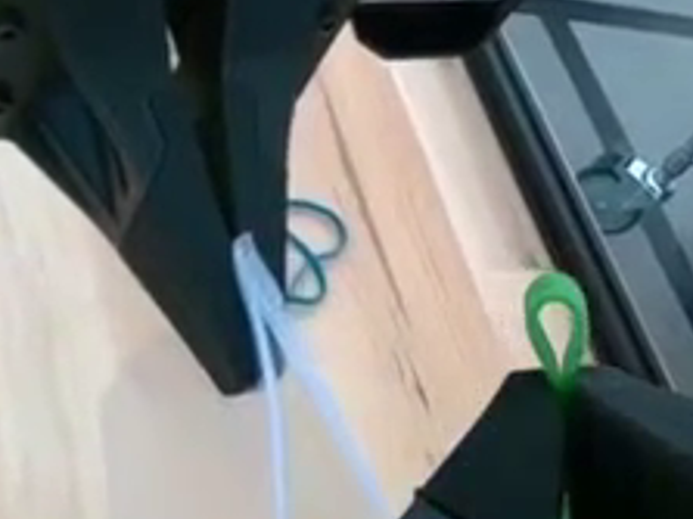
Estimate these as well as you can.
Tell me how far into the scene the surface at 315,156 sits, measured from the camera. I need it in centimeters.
It's about 49.0 cm away.
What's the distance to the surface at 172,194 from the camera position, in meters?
It's about 0.172 m away.
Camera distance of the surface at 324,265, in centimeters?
Estimated at 45.5 cm.
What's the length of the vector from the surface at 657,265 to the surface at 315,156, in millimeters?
Roughly 1292 mm in a straight line.
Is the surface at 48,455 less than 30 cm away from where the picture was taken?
No
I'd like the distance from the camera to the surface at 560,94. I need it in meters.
Around 1.832 m.
